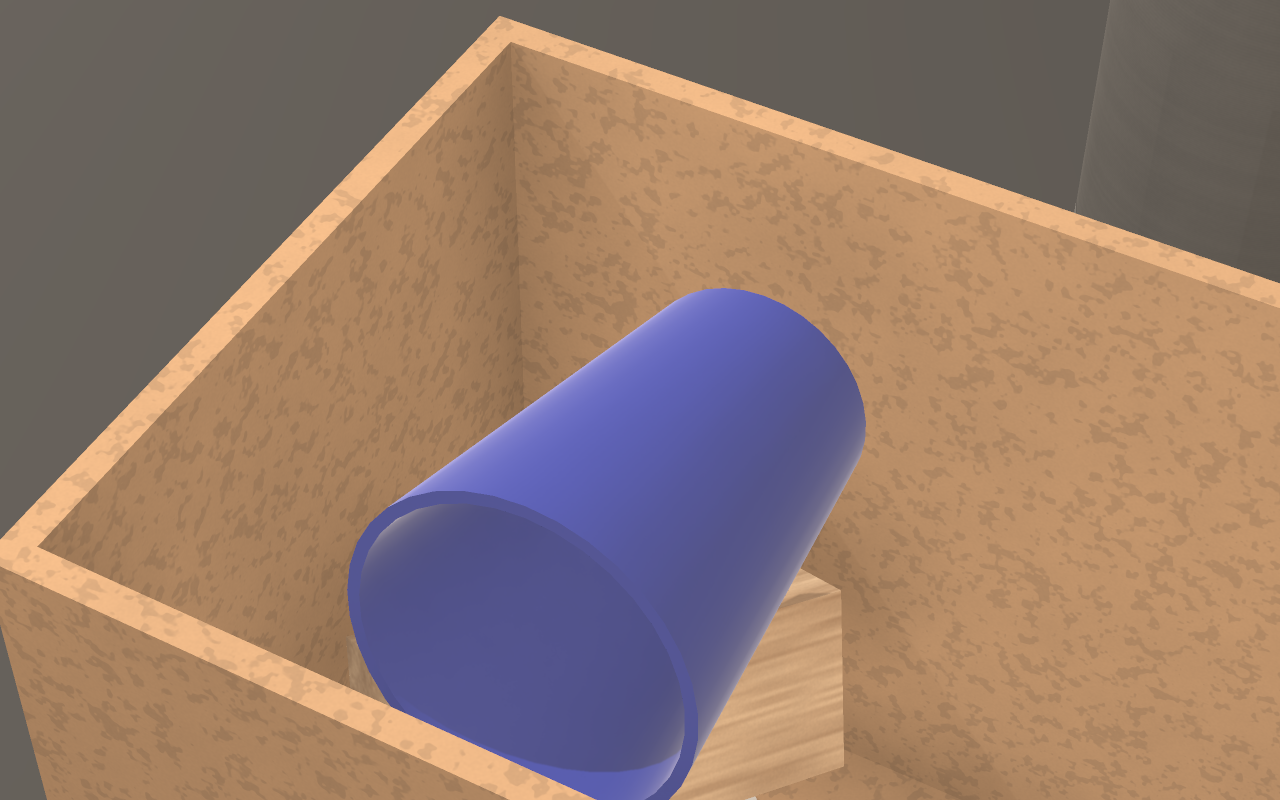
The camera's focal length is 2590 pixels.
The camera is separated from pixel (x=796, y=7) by 99.8 centimetres.
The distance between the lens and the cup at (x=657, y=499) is 51.9 centimetres.
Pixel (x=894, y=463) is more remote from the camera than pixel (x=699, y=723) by 14.3 centimetres.
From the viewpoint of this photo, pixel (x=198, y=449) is 55.7 centimetres away.
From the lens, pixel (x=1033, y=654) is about 67.8 centimetres away.
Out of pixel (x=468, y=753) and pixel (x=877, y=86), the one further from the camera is pixel (x=877, y=86).
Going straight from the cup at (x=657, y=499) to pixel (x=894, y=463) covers 15.0 centimetres.
